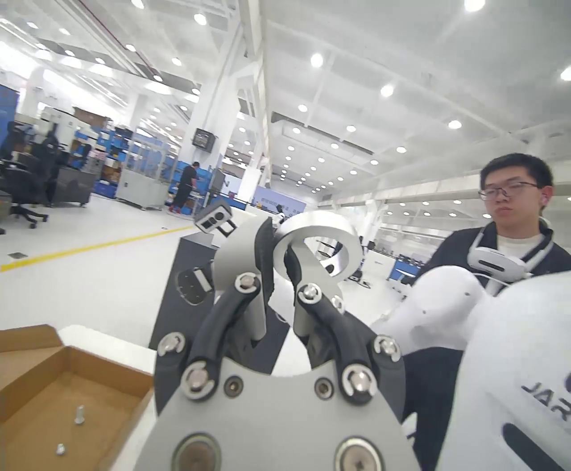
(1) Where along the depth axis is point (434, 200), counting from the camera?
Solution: The camera is 6.60 m from point (434, 200).
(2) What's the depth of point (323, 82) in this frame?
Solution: It's roughly 5.36 m from the lens.
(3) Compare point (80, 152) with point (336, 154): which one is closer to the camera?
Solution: Looks like point (80, 152).
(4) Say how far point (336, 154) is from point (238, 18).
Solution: roughly 4.81 m
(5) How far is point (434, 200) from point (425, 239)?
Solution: roughly 1.26 m
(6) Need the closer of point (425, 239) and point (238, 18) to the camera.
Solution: Point (238, 18), it seems.
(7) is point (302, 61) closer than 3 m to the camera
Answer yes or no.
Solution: No.
